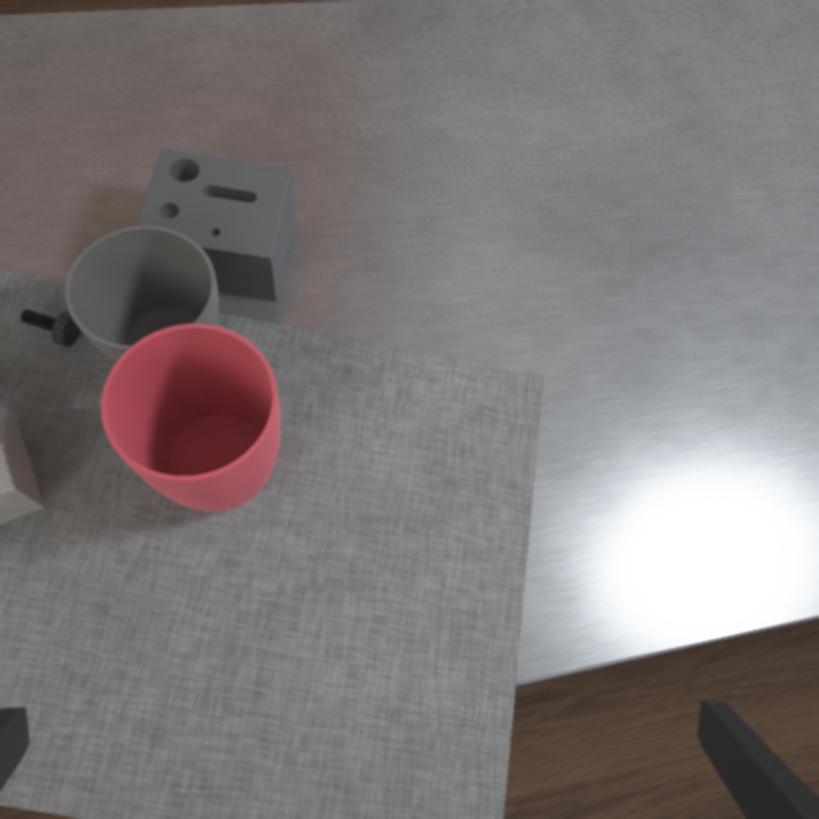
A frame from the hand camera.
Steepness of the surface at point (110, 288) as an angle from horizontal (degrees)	78
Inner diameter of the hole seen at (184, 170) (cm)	2.1
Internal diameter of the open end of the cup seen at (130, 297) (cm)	8.4
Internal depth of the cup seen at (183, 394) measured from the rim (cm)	10.5
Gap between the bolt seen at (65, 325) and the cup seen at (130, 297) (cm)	2.4
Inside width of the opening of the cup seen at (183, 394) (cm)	8.6
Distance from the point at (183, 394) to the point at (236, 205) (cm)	14.0
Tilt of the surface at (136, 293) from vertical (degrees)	16
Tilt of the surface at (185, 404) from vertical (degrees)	10
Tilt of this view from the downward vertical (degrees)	23
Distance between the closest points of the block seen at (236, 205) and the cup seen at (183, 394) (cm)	8.6
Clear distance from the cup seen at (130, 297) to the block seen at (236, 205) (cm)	0.6
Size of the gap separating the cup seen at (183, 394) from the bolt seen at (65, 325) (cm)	9.4
